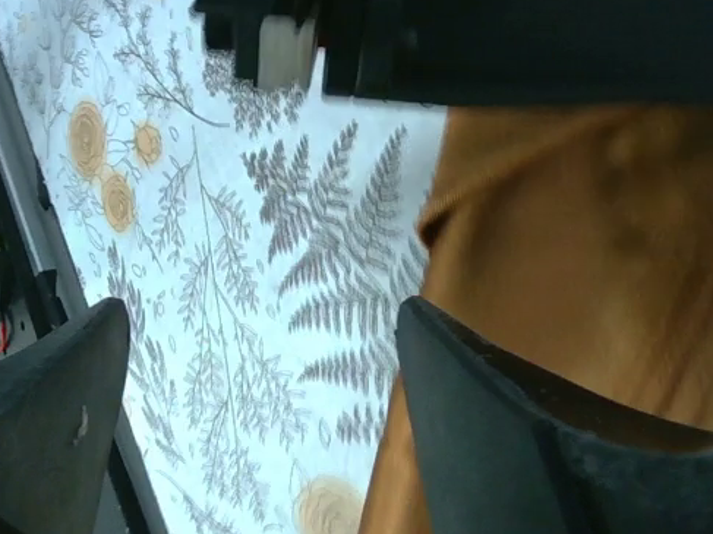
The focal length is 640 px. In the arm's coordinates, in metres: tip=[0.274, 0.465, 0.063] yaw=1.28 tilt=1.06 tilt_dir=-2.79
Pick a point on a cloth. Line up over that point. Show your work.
Cloth: pixel (653, 242)
Where the gripper would land: (405, 278)
Error right in the image ~ 0.069 m
Error up in the image ~ 0.018 m
Image right, in the arm's axes = (cos(yaw), sin(yaw)) = (cos(1.28), sin(1.28)) = (0.287, 0.958)
Image up, in the arm's axes = (-sin(yaw), cos(yaw)) = (-0.958, 0.287)
Move = error right * image right + error up * image up = 0.069 * (0.287, 0.958) + 0.018 * (-0.958, 0.287) = (0.003, 0.071) m
Target = tip + move = (0.274, 0.465) + (0.003, 0.071) = (0.277, 0.536) m
Length of the move = sqrt(0.003**2 + 0.071**2) = 0.071 m
Lined up to begin with (within 0.02 m)? 0.071 >= 0.02, so no
